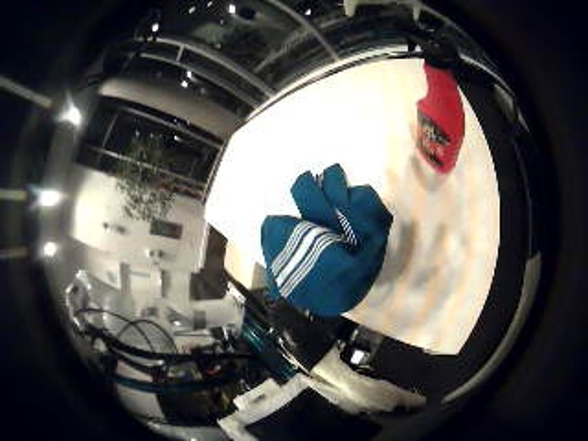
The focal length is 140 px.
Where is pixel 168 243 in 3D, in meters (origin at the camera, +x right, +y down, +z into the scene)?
(-2.818, 0.587, 2.450)

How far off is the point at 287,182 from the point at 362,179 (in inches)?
10.41

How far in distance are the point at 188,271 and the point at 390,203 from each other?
13.311 ft

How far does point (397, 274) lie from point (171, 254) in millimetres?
3862

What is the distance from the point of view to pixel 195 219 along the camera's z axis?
2.930m

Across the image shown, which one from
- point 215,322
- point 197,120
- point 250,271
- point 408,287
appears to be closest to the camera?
point 408,287

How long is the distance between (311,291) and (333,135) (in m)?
0.451

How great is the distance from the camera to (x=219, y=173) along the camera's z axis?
121.0 centimetres

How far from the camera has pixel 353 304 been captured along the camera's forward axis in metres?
0.206

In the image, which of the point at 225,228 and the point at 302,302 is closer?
the point at 302,302

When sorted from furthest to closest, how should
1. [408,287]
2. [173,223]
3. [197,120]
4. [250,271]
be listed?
[173,223]
[197,120]
[250,271]
[408,287]

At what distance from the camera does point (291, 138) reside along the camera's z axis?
1.819 feet

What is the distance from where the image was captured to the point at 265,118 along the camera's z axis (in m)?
0.835

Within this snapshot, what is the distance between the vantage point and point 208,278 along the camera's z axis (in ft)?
8.517

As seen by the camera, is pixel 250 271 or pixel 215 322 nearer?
pixel 215 322

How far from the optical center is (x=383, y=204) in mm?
223

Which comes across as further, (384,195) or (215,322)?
(215,322)

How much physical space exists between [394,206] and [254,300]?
482mm

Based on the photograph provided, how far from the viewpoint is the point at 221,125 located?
7.324ft

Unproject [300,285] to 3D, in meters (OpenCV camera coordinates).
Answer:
(0.016, 0.138, 0.264)

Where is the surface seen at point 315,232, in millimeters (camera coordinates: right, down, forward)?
(39, 25, 235)

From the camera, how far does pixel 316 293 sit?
0.239 m

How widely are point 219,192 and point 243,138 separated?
48.5 centimetres
